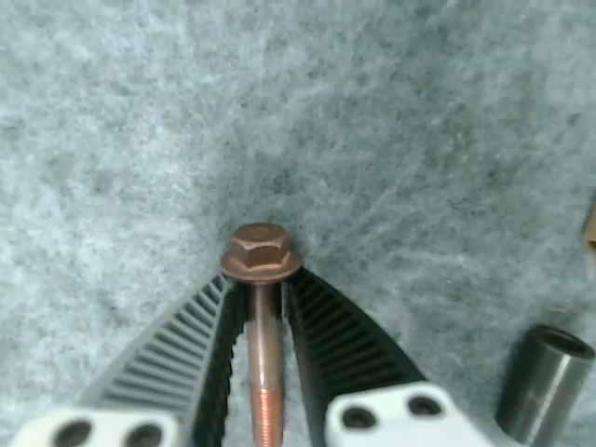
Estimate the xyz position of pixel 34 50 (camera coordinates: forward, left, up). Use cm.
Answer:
(11.0, 6.9, 4.6)

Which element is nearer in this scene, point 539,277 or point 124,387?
point 124,387

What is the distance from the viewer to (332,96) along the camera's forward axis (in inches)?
4.50

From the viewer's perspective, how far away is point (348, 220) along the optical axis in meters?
0.123

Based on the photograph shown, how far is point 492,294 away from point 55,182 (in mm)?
133

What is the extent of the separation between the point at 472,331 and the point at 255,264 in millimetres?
73

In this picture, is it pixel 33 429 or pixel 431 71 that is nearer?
pixel 33 429

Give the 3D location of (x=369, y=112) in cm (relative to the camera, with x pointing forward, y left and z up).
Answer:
(11.5, -2.0, 3.1)

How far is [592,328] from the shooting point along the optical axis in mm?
133

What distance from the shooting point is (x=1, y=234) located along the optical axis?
0.402 ft

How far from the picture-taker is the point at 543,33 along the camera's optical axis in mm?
111

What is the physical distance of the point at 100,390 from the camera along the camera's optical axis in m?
0.081

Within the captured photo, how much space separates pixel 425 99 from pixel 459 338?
0.244 ft

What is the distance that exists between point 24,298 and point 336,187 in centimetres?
10.0

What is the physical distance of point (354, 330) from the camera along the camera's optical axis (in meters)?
0.097

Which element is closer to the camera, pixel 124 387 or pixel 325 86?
pixel 124 387

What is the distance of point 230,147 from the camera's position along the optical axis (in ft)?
0.385

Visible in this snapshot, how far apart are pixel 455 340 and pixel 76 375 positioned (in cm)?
12.1

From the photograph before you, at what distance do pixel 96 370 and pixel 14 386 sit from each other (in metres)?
0.028

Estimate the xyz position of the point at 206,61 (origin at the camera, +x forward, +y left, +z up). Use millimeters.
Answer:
(112, 24, 44)

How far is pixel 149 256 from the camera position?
125 mm
